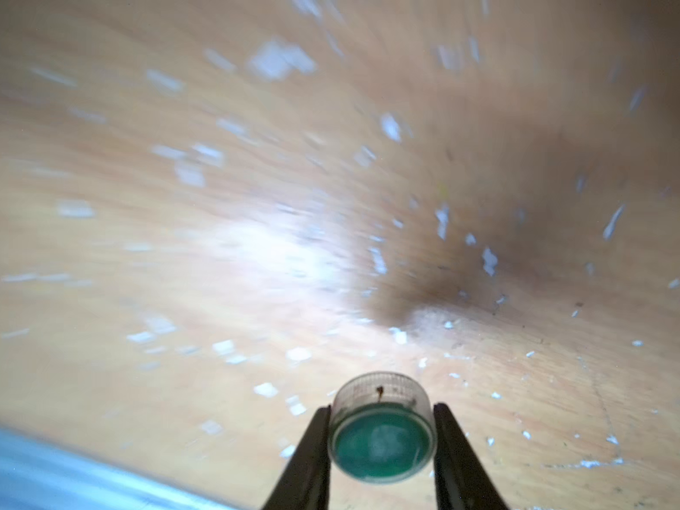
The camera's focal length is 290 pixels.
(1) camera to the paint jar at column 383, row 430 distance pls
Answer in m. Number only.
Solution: 0.076
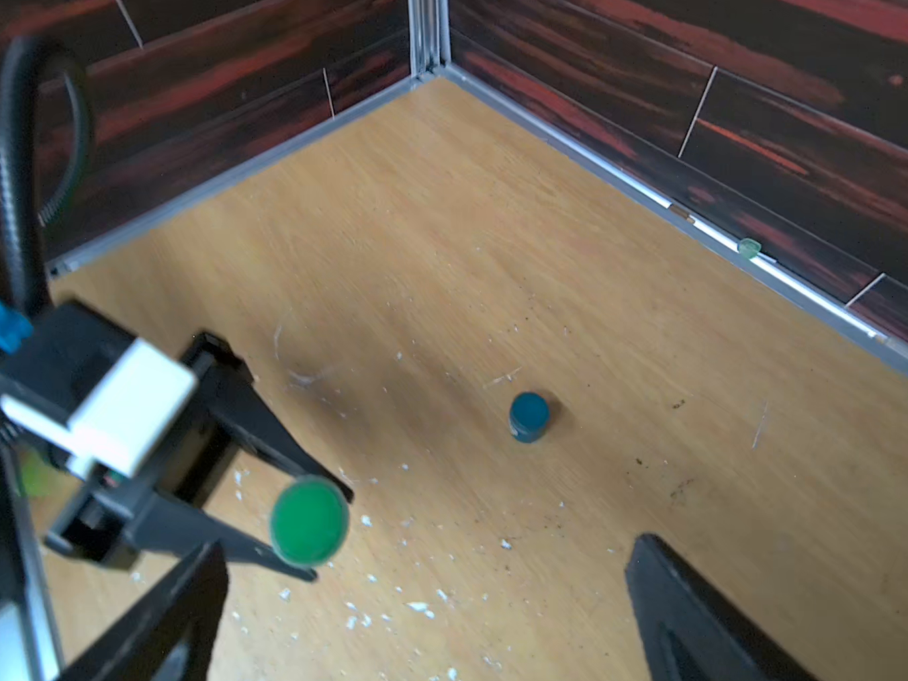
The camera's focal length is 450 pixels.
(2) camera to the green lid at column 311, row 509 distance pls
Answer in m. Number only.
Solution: 0.183
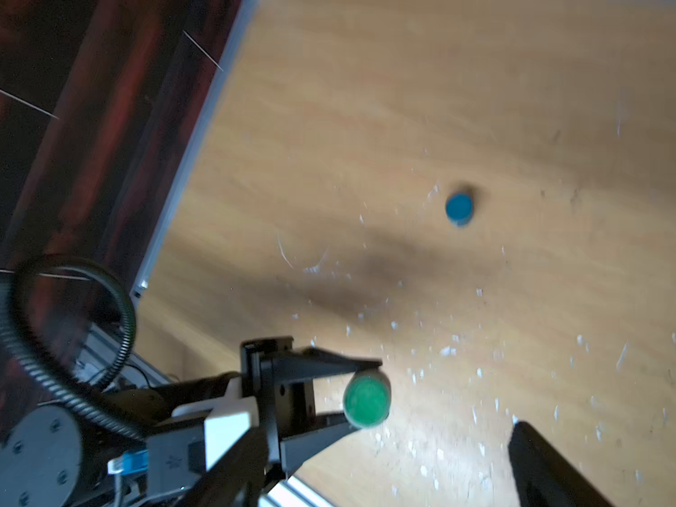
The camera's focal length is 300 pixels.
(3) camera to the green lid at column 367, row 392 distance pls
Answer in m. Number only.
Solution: 0.205
